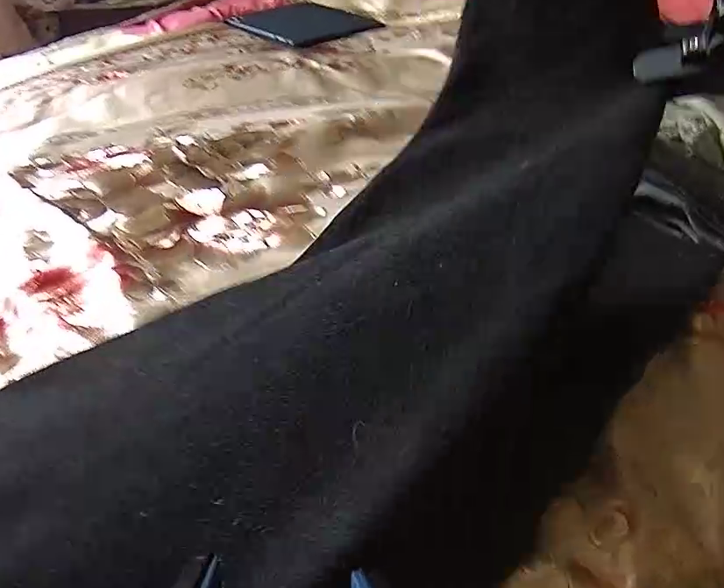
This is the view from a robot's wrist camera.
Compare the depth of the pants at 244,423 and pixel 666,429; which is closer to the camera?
the pants at 244,423
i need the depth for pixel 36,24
67.6 inches
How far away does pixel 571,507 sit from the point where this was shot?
8.2 inches
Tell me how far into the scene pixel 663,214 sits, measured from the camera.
16.8 inches
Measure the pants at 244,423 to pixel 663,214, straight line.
14.2 inches
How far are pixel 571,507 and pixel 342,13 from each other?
37.8 inches
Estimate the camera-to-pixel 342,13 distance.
39.5 inches
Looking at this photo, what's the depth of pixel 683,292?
12.9 inches
